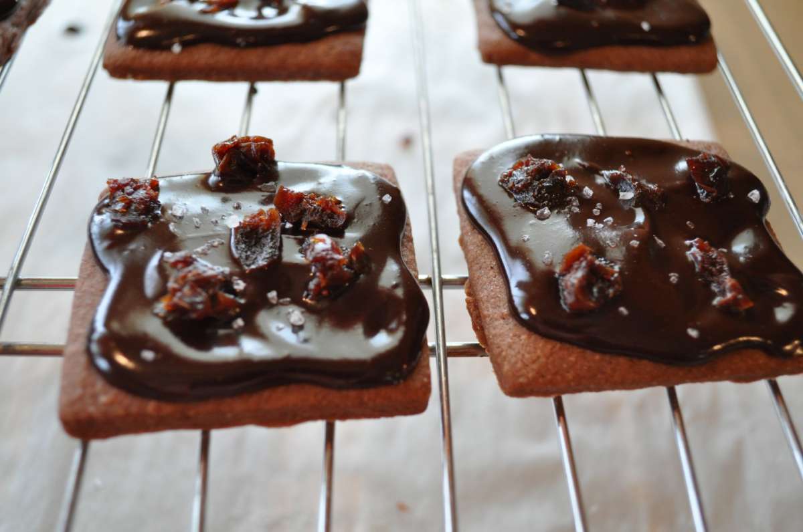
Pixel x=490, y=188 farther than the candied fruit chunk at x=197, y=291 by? 0.028 metres
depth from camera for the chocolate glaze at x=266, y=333 0.178 metres
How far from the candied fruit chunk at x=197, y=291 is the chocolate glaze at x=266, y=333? 0.013 metres
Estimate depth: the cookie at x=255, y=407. 0.178 metres
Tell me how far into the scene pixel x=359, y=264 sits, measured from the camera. 0.187 metres
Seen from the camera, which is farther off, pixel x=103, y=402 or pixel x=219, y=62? pixel x=219, y=62
